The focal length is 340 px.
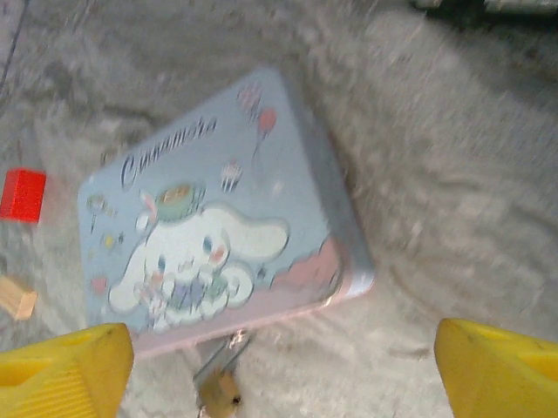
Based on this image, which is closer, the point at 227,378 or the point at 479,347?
the point at 479,347

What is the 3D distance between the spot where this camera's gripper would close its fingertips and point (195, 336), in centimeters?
9.7

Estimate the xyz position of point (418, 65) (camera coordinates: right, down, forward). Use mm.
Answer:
(89, -93, 219)

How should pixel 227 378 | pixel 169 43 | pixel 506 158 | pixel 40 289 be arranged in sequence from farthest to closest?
pixel 40 289 > pixel 169 43 > pixel 227 378 > pixel 506 158

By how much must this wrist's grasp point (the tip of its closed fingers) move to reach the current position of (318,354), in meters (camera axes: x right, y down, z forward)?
(0.024, 0.058, 0.125)

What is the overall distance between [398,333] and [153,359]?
20.1cm

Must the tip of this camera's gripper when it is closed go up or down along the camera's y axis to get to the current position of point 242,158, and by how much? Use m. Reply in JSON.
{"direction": "up", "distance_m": 0.062}

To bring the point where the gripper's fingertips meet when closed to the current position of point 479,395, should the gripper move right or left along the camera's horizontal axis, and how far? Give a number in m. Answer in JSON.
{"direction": "right", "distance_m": 0.043}

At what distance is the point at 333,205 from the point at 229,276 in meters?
0.06

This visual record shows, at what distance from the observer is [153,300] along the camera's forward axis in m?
0.19

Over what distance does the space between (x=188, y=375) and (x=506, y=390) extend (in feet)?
0.81

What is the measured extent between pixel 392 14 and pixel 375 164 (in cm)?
10.8

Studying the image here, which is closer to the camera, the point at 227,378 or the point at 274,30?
the point at 227,378

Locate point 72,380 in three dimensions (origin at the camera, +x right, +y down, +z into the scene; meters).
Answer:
(-0.043, 0.035, 0.070)

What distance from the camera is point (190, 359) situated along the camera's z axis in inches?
10.43

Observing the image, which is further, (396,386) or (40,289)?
(40,289)

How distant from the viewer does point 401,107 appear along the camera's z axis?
0.22m

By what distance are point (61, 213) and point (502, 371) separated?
432 mm

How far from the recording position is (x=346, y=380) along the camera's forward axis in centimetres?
20.7

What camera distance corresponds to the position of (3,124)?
495mm

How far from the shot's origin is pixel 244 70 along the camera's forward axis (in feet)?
0.95

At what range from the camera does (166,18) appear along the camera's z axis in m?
0.35

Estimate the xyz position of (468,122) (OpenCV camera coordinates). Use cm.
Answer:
(11.1, -5.1, 19.9)

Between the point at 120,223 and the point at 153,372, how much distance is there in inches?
5.55

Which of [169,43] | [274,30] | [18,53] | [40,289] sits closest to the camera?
[274,30]

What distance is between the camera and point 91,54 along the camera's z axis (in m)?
0.41

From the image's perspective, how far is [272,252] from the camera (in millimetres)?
162
